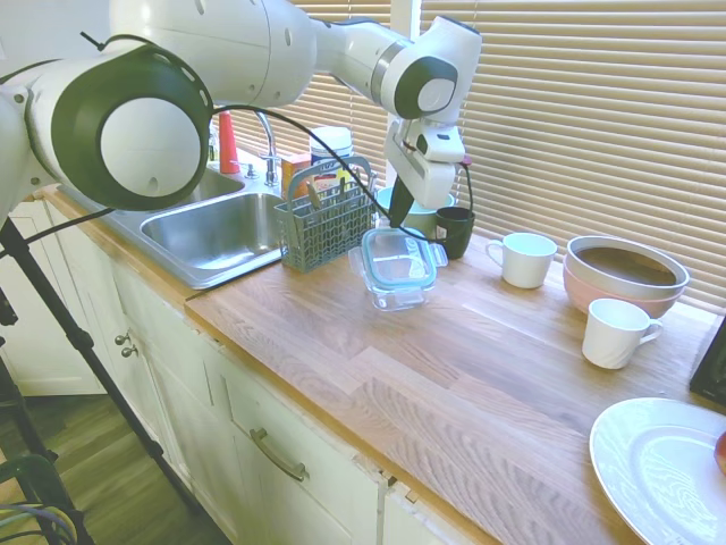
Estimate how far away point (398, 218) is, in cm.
81.0
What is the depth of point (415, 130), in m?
0.67
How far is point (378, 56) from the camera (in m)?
0.58
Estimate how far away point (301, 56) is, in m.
0.41
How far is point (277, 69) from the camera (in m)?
0.40
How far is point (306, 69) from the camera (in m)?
0.42
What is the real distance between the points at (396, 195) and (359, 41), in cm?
27.5
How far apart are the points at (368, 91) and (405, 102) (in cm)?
6.6
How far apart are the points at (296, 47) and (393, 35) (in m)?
0.23
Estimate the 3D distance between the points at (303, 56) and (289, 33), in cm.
2.3
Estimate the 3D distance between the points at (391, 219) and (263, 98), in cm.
43.2
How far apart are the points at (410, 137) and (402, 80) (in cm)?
13.3
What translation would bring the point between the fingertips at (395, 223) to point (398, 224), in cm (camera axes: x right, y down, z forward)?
0.6, 0.3, -0.7
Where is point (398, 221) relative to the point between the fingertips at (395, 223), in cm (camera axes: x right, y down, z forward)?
0.5, -0.1, -1.2
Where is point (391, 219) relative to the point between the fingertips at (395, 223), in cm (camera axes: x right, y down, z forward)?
-0.7, -0.5, -1.0
